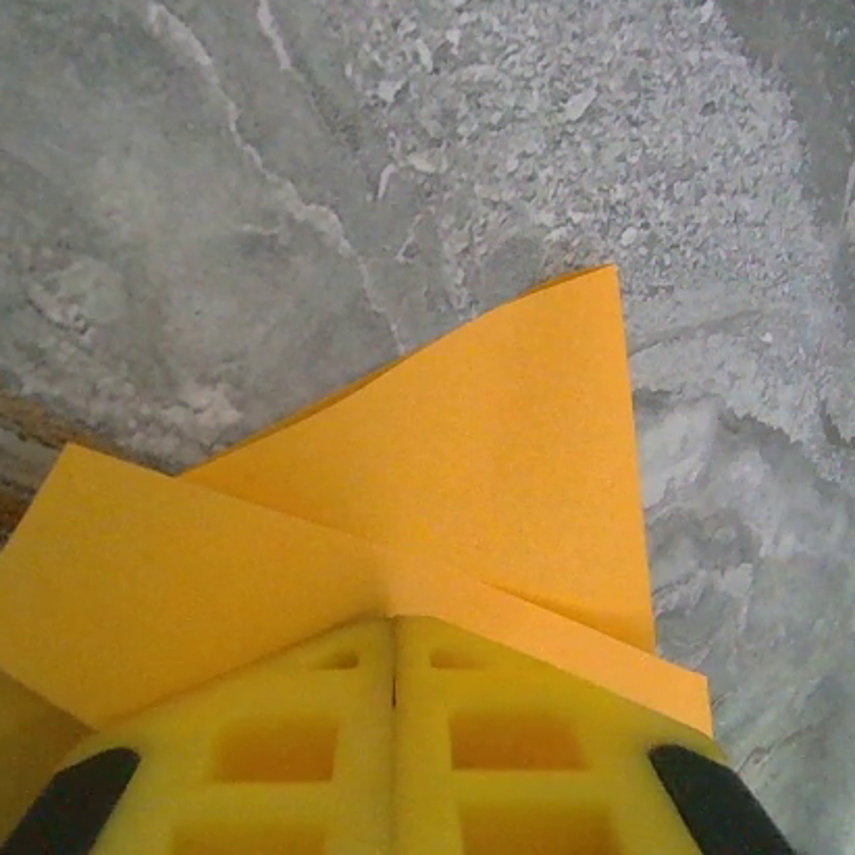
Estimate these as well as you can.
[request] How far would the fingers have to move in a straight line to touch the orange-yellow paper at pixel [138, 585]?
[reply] 3.5cm.
